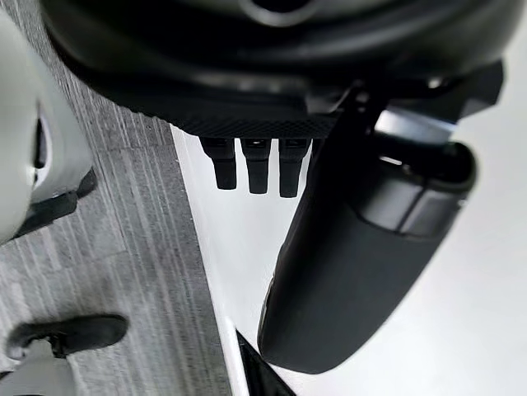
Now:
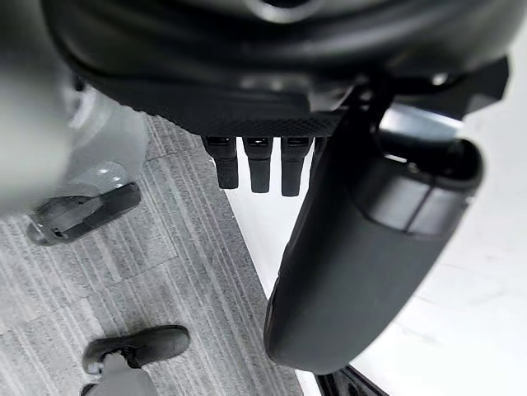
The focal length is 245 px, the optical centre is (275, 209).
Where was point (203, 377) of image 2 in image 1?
[135, 375]
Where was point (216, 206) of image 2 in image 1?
[175, 206]
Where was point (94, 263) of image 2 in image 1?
[33, 248]
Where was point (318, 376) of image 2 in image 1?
[248, 381]
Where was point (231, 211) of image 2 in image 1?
[190, 213]
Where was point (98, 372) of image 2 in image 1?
[21, 357]
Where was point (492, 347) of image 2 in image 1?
[374, 366]
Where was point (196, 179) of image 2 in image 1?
[158, 176]
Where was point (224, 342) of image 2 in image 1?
[162, 342]
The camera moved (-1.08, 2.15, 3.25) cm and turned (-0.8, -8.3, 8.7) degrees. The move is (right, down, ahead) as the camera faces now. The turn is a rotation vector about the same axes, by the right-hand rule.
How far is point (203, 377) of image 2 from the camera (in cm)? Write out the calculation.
In image 1: (135, 375)
Lens distortion: small
With the camera's turn undone = (135, 375) rotated by (0.8, 8.3, -8.7) degrees = (204, 376)
Disparity in x = 204 - 203 = 1 px, too small to triangulate
Depth by eye ~ 56.9 cm
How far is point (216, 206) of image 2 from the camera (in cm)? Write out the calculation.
In image 1: (175, 206)
Lens distortion: small
With the camera's turn undone = (175, 206) rotated by (0.8, 8.3, -8.7) degrees = (215, 215)
Disparity in y = 215 - 206 = 9 px, too small to triangulate
Depth by eye ~ 58.5 cm
